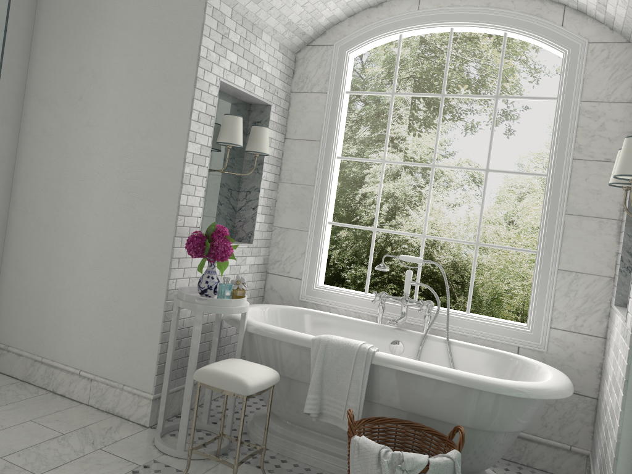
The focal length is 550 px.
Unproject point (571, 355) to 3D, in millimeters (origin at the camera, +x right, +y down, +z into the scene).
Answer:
(1649, 910, 3524)

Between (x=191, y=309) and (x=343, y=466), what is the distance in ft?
4.10

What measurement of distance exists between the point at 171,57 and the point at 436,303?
21.9 feet

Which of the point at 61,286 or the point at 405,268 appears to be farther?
the point at 405,268

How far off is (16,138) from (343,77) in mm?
2497

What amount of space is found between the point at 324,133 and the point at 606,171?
6.61 feet

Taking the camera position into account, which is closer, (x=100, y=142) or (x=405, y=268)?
(x=100, y=142)

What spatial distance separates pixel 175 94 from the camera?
3463 millimetres

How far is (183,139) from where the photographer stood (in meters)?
3.42

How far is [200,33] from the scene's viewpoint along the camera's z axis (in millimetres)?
3410

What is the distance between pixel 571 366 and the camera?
11.6ft

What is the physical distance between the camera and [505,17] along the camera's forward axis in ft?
12.5

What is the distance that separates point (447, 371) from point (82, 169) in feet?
8.91

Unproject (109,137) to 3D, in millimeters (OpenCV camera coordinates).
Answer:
(-1389, -512, 3678)

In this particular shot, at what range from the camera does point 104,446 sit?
308 cm

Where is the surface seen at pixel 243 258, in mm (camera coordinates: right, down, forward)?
(-550, 341, 4149)

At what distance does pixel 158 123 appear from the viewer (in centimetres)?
351

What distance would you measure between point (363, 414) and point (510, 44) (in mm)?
7379

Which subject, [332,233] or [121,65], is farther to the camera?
[332,233]

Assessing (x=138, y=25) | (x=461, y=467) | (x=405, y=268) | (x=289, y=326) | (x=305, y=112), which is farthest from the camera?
(x=405, y=268)

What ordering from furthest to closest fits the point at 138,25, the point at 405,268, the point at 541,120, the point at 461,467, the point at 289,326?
the point at 405,268 > the point at 541,120 > the point at 289,326 > the point at 138,25 > the point at 461,467

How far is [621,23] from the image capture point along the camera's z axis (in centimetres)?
335

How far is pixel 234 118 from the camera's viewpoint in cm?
369
